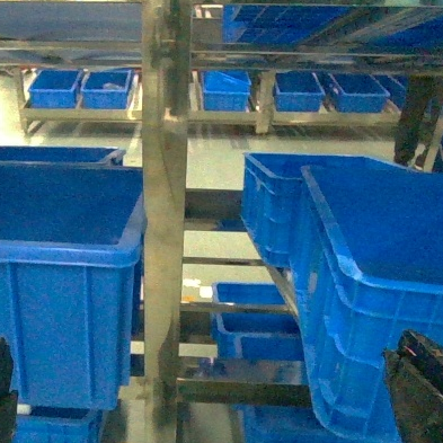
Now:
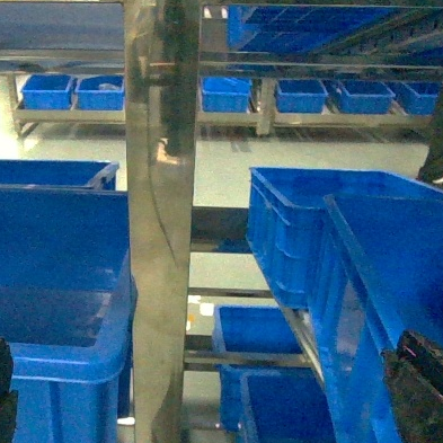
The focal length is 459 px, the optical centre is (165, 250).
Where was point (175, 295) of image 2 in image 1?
[176, 213]
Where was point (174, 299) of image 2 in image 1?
[175, 216]
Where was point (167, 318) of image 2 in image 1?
[170, 232]
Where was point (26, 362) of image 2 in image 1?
[71, 252]
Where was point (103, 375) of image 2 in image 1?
[124, 262]
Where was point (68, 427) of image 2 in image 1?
[97, 307]
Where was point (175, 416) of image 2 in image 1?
[175, 316]
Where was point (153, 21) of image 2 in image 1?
[161, 14]
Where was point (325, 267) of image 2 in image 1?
[301, 225]
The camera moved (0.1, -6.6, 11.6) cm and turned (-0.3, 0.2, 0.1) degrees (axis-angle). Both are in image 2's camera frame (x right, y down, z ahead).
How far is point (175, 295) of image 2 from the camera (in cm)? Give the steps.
Same point in image 1: (176, 213)
Lens distortion: small
Corrected for the turn = (176, 213) rotated by (0.3, -0.2, -0.1) degrees = (174, 211)
Parallax in y = 211 - 295 = -84 px
Pixels from centre = 211 - 250 = -39 px
Depth = (focal length * move down - pixels from centre * move ahead) / parallax = (459 * (-6.6) - (-39) * 11.6) / (-84) = (-3029.4 - (-452.4)) / (-84) = -2577 / (-84) = 30.7 cm
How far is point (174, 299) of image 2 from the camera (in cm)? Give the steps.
Same point in image 1: (175, 216)
Lens distortion: small
Corrected for the turn = (175, 216) rotated by (0.3, -0.2, -0.1) degrees = (173, 214)
Parallax in y = 214 - 299 = -85 px
Pixels from centre = 214 - 250 = -36 px
Depth = (focal length * move down - pixels from centre * move ahead) / parallax = (459 * (-6.6) - (-36) * 11.6) / (-85) = (-3029.4 - (-417.6)) / (-85) = -2611.8 / (-85) = 30.7 cm
